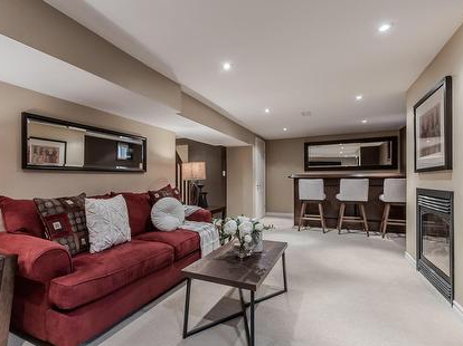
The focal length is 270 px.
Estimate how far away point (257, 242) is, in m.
2.27
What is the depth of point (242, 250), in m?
2.18
